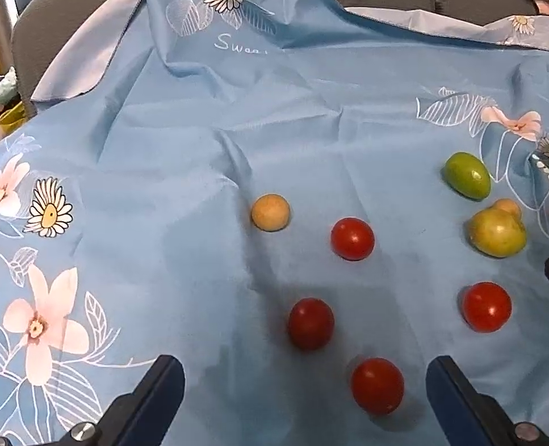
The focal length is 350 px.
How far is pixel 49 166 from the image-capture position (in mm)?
291

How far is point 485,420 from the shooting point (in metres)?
0.063

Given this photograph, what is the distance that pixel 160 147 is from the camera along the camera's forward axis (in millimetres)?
287

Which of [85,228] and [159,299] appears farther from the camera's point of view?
[85,228]

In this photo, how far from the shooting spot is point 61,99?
0.471 m

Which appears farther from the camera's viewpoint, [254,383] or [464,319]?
[464,319]

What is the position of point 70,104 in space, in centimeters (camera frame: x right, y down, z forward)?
(-29.7, -18.0, 42.2)

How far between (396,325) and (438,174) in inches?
6.32

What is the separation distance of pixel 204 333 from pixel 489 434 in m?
0.164

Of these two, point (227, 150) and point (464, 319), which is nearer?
point (464, 319)

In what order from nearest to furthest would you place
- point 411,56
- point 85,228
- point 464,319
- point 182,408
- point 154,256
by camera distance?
point 182,408 → point 464,319 → point 154,256 → point 85,228 → point 411,56

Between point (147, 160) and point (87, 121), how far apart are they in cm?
14.8

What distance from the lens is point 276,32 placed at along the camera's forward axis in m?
0.493

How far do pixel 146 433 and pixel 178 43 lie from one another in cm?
49.6

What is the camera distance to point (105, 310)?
0.208 metres

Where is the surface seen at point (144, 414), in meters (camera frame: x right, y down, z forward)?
(-0.035, 0.048, 0.077)

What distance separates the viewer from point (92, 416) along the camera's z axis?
6.26 inches

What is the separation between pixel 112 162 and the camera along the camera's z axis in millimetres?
302

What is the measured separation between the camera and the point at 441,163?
0.973 feet

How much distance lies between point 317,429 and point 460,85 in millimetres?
461

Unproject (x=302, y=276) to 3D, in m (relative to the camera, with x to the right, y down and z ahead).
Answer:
(0.018, 0.034, 0.223)

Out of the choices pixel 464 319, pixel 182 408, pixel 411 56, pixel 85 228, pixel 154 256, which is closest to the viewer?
pixel 182 408

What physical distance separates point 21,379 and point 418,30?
71.0 centimetres
